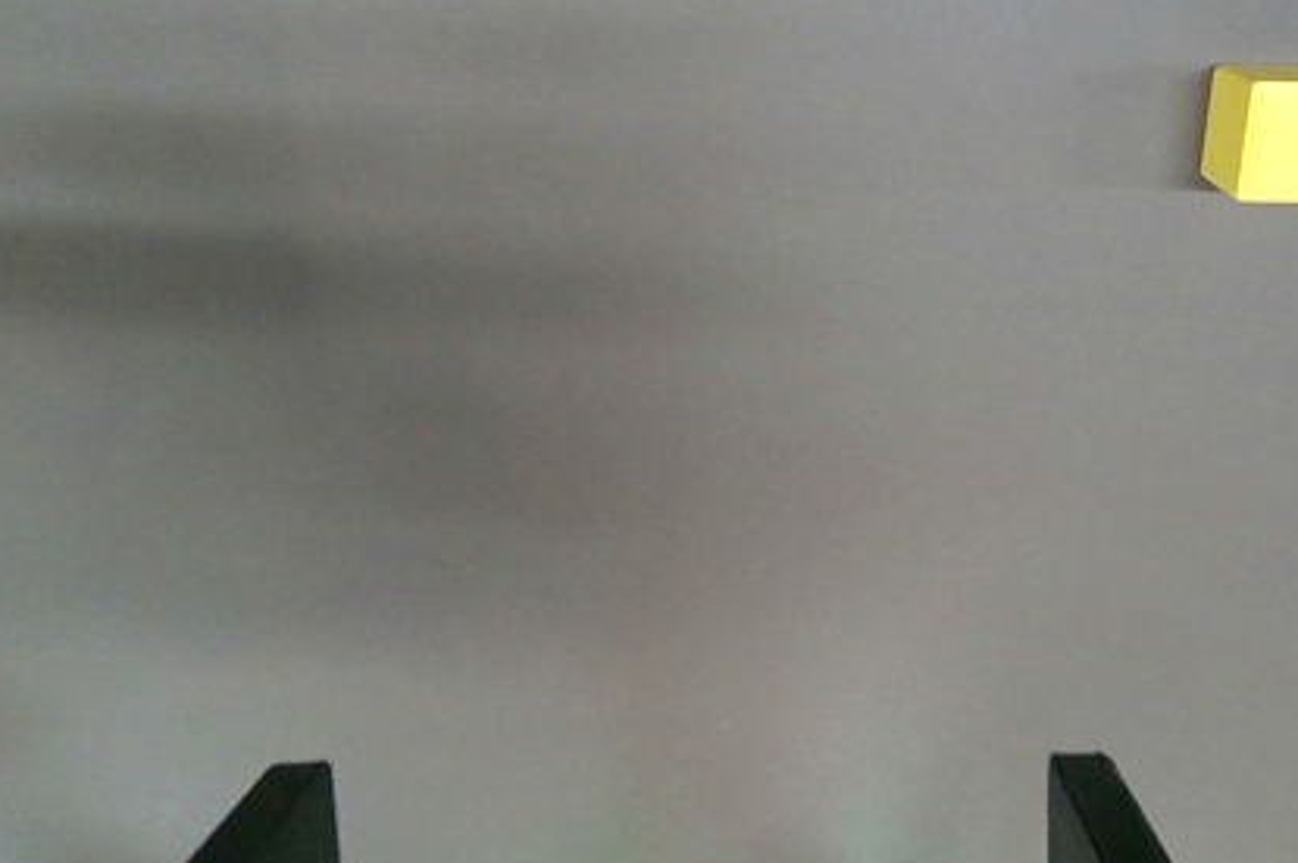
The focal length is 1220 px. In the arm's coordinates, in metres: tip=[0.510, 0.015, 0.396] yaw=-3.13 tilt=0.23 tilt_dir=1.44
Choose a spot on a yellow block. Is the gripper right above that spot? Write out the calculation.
Yellow block: pixel (1283, 132)
Going straight down, the gripper lands at: (769, 166)
Error right in the picture ≈ 0.209 m
Error up in the picture ≈ 0.024 m
Picture right, in the arm's axes = (cos(yaw), sin(yaw)) = (cos(-3.13), sin(-3.13)) = (-1.000, -0.012)
Picture up, in the arm's axes = (-sin(yaw), cos(yaw)) = (0.012, -1.000)
Move = error right · picture right + error up · picture up = 0.209 · (-1.000, -0.012) + 0.024 · (0.012, -1.000) = (-0.209, -0.027) m
Target = tip + move = (0.510, 0.015) + (-0.209, -0.027) = (0.301, -0.012) m
Length of the move = √((-0.209)² + (-0.027)²) = 0.211 m
Lined up (within 0.02 m)? 0.211 ≥ 0.02, so no
